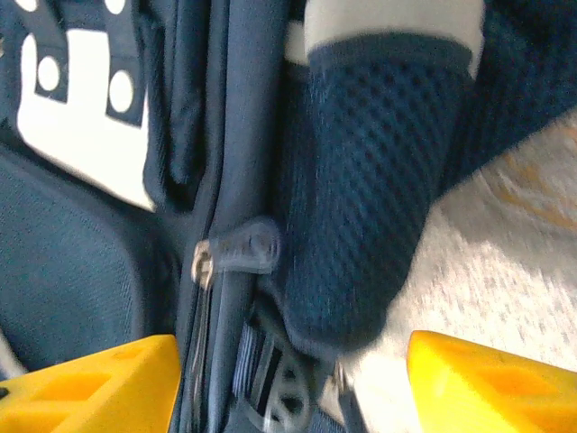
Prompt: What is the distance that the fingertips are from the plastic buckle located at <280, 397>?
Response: 0.016 meters

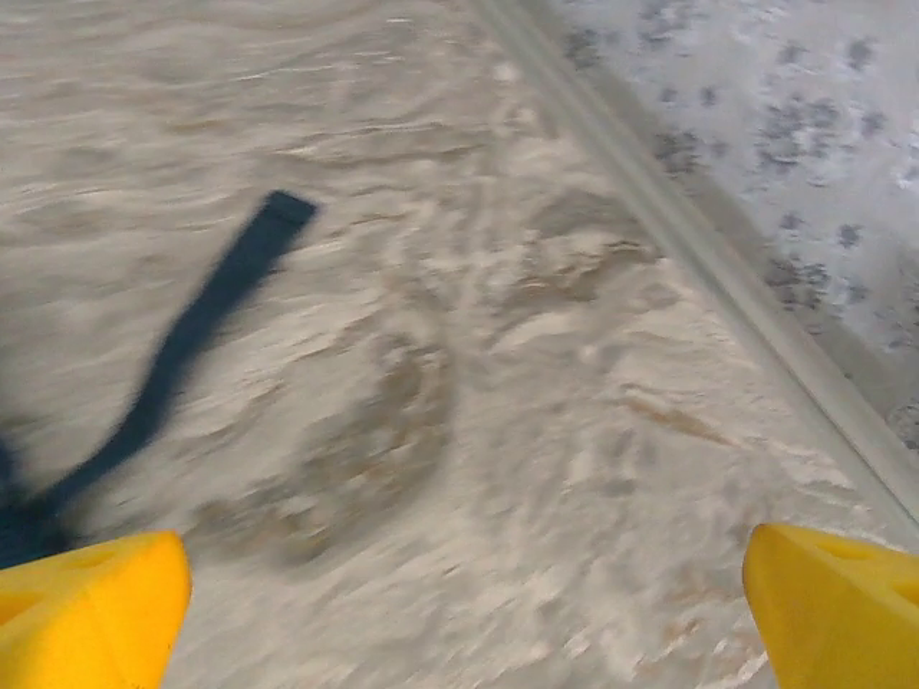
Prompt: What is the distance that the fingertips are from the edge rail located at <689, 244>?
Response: 0.262 meters

